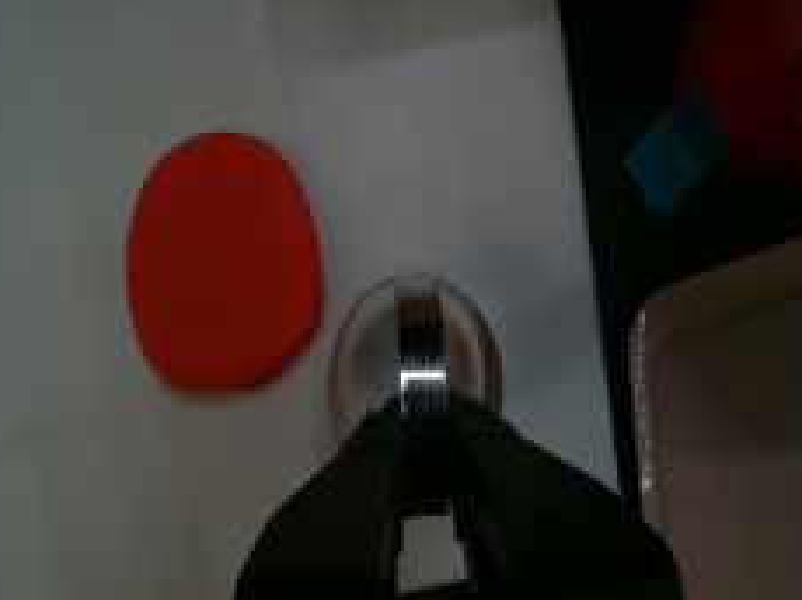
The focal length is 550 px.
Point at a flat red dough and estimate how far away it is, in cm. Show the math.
Position in the image: (228, 259)
Edges: (127, 263), (319, 263)
Size in pixels = 319 - 127 = 192 px
Real size ≈ 7.9 cm
Distance from the camera = focal length * real size / size in pixels = 550 * 7.9 / 192 = 22.6 cm
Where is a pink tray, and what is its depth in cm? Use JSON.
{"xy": [747, 399], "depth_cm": 23.6}
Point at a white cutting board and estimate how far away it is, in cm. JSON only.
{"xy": [402, 85], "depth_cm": 21.7}
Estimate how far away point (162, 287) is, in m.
0.22
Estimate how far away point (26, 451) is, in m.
0.23
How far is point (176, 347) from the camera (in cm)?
22.3
